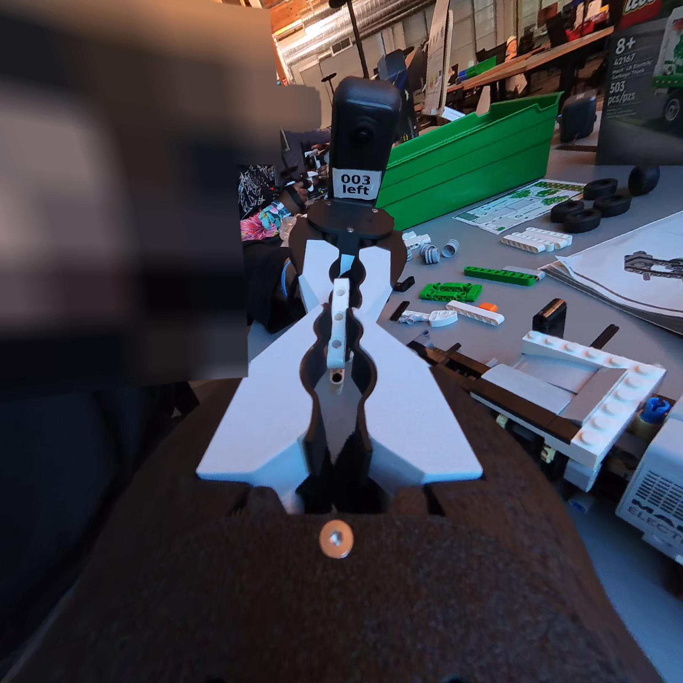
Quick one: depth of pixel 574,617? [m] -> 0.041 m
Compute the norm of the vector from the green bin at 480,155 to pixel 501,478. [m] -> 0.501 m
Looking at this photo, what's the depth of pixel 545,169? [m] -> 0.443 m
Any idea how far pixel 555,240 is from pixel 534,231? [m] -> 0.037 m
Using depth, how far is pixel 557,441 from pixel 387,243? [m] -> 0.173 m
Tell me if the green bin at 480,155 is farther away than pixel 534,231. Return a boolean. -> true
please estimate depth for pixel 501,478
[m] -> 0.063 m
